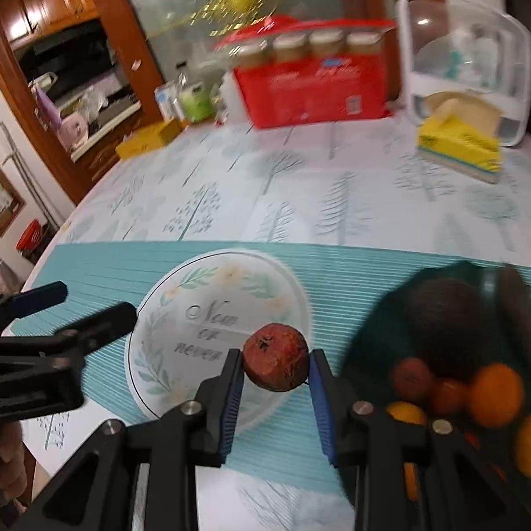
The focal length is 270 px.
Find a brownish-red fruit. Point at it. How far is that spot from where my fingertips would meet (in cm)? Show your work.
Where the fingertips would meet: pixel (278, 360), depth ≈ 12.9 cm
Brownish-red fruit: pixel (275, 354), depth ≈ 11.0 cm
Ahead = object depth - fingertip depth = 11.0 - 12.9 = -1.9 cm
Right of the fingertips ≈ -0.1 cm
Down from the fingertips ≈ -0.8 cm
Straight-line distance = √(ahead² + right² + down²) = √((-1.9)² + (-0.1)² + (-0.8)²) = 2.1 cm
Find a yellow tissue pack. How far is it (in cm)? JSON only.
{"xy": [456, 137], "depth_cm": 27.4}
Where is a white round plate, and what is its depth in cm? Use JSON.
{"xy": [214, 300], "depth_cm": 27.1}
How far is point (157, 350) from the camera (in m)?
0.252
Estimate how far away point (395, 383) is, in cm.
16.5
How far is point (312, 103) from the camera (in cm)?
42.1
